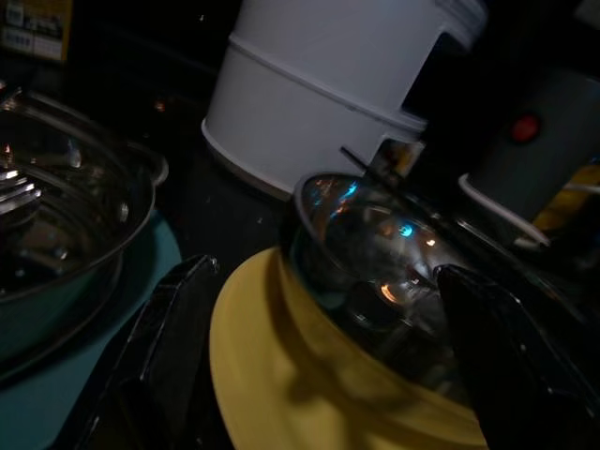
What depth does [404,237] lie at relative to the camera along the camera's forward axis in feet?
0.748

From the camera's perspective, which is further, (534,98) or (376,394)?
(534,98)

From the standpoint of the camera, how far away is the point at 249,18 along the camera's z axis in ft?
1.140

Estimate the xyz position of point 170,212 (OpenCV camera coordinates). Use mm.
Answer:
(-93, -7, 273)

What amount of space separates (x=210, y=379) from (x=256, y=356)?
22 mm

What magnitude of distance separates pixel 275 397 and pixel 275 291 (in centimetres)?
6.4

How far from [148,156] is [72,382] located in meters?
0.128

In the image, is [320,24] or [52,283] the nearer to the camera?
[52,283]

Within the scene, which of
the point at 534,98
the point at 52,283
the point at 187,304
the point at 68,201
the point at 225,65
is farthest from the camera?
the point at 534,98

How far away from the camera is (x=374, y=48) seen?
309mm

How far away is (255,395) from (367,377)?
46 mm

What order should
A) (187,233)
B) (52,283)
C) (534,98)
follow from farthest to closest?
(534,98)
(187,233)
(52,283)

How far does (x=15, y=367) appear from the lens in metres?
0.124

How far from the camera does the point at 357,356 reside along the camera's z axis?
15.0 centimetres

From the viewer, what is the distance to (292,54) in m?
0.322

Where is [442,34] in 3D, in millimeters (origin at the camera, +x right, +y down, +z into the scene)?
(122, -160, 319)

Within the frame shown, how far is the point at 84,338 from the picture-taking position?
0.145 meters

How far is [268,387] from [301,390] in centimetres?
1.8

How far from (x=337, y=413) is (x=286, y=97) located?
25.9 centimetres

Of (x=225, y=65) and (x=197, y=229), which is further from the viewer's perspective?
(x=225, y=65)

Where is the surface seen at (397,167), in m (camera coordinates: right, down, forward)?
(0.135, -0.075, 0.519)

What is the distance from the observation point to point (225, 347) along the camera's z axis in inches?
6.32

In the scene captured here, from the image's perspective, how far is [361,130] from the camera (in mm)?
342
